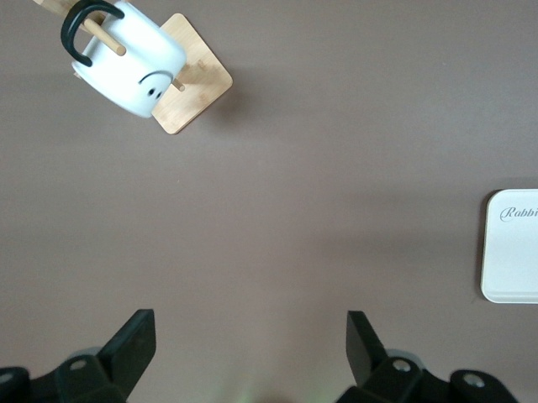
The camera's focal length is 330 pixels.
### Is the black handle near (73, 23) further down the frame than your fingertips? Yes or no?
no

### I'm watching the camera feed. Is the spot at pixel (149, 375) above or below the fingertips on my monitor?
below

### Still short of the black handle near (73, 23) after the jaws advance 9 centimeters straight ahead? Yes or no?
yes

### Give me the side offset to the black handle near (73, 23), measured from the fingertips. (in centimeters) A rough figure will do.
left by 17

